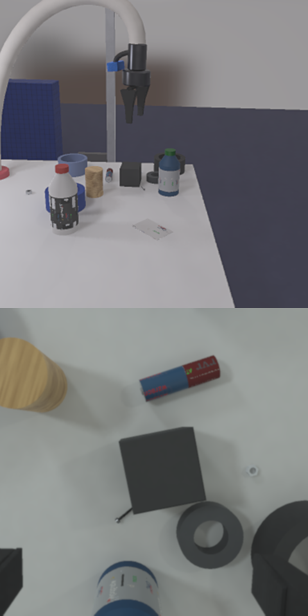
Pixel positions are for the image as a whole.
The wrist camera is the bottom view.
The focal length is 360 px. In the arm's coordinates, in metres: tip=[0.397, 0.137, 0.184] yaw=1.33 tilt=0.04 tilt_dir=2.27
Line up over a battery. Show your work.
Battery: at (180, 378)
Where the gripper would land: (135, 494)
Error right in the picture ≈ 0.037 m
Error up in the picture ≈ 0.096 m
Picture right, in the arm's axes = (cos(yaw), sin(yaw)) = (cos(1.33), sin(1.33)) = (0.238, 0.971)
Picture up, in the arm's axes = (-sin(yaw), cos(yaw)) = (-0.971, 0.238)
Move = error right × picture right + error up × picture up = 0.037 × (0.238, 0.971) + 0.096 × (-0.971, 0.238) = (-0.084, 0.059) m
Target = tip + move = (0.397, 0.137) + (-0.084, 0.059) = (0.313, 0.196) m
Length of the move = √((-0.084)² + 0.059²) = 0.103 m
Lined up before moving (within 0.02 m)? 0.103 ≥ 0.02, so no
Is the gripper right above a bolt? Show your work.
Bolt: at (122, 516)
Where the gripper would land: (135, 494)
Error right in the picture ≈ -0.011 m
Error up in the picture ≈ -0.031 m
Picture right, in the arm's axes = (cos(yaw), sin(yaw)) = (cos(1.33), sin(1.33)) = (0.238, 0.971)
Picture up, in the arm's axes = (-sin(yaw), cos(yaw)) = (-0.971, 0.238)
Move = error right × picture right + error up × picture up = -0.011 × (0.238, 0.971) + (-0.031) × (-0.971, 0.238) = (0.027, -0.018) m
Target = tip + move = (0.397, 0.137) + (0.027, -0.018) = (0.424, 0.119) m
Length of the move = √(0.027² + (-0.018)²) = 0.032 m
Lined up (within 0.02 m)? 0.032 ≥ 0.02, so no
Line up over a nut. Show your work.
Nut: at (254, 472)
Where the gripper would land: (135, 494)
Error right in the picture ≈ 0.113 m
Error up in the picture ≈ 0.012 m
Picture right, in the arm's axes = (cos(yaw), sin(yaw)) = (cos(1.33), sin(1.33)) = (0.238, 0.971)
Picture up, in the arm's axes = (-sin(yaw), cos(yaw)) = (-0.971, 0.238)
Move = error right × picture right + error up × picture up = 0.113 × (0.238, 0.971) + 0.012 × (-0.971, 0.238) = (0.015, 0.113) m
Target = tip + move = (0.397, 0.137) + (0.015, 0.113) = (0.412, 0.250) m
Length of the move = √(0.015² + 0.113²) = 0.114 m
Lined up before moving (within 0.02 m)? 0.114 ≥ 0.02, so no
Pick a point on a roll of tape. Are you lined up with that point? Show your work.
Roll of tape: at (215, 552)
Where the gripper would land: (135, 494)
Error right in the picture ≈ 0.077 m
Error up in the picture ≈ -0.061 m
Picture right, in the arm's axes = (cos(yaw), sin(yaw)) = (cos(1.33), sin(1.33)) = (0.238, 0.971)
Picture up, in the arm's axes = (-sin(yaw), cos(yaw)) = (-0.971, 0.238)
Move = error right × picture right + error up × picture up = 0.077 × (0.238, 0.971) + (-0.061) × (-0.971, 0.238) = (0.078, 0.060) m
Target = tip + move = (0.397, 0.137) + (0.078, 0.060) = (0.475, 0.197) m
Length of the move = √(0.078² + 0.060²) = 0.098 m
Lined up (within 0.02 m)? 0.098 ≥ 0.02, so no
